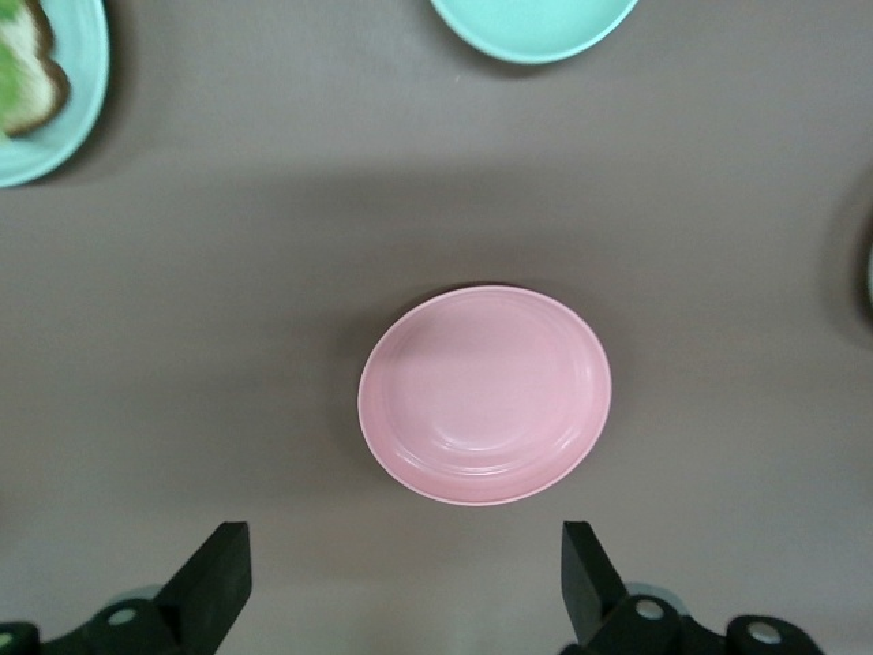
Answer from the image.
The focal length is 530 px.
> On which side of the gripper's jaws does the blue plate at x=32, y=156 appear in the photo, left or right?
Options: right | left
left
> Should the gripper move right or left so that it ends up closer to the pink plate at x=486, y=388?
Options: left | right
right
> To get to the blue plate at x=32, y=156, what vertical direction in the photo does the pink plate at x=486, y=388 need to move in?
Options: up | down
up
